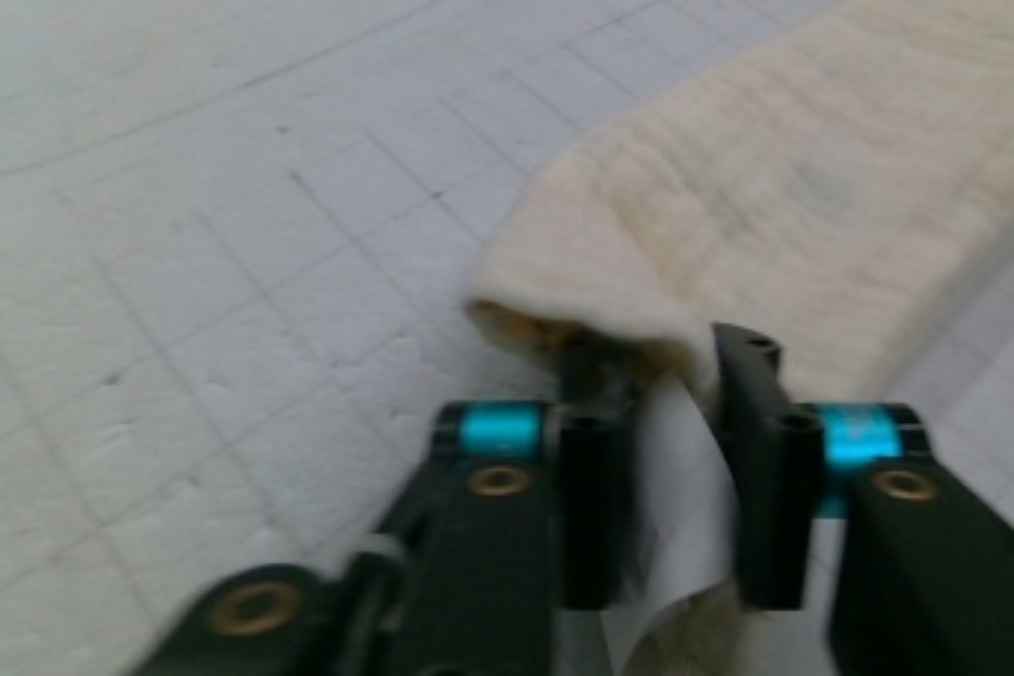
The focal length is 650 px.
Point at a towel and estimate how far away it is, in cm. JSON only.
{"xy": [665, 226], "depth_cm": 10.5}
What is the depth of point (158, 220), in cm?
12.9
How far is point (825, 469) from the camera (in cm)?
7.3
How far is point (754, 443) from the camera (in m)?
0.075
